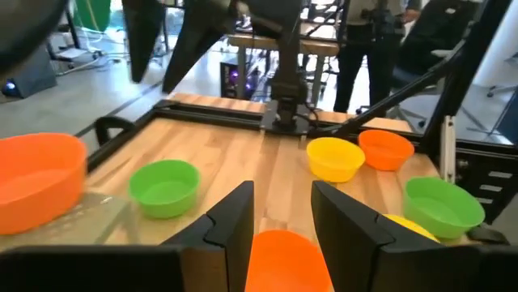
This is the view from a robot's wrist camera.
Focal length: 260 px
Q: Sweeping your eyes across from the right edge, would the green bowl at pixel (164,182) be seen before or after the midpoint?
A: after
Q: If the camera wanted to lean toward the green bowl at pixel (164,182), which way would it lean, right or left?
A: left
